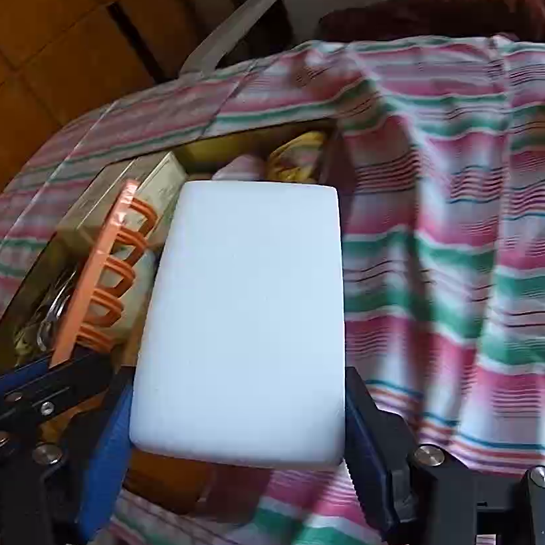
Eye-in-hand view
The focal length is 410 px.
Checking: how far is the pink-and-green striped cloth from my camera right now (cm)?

Close to 18.1 cm.

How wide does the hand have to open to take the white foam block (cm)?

5.7 cm

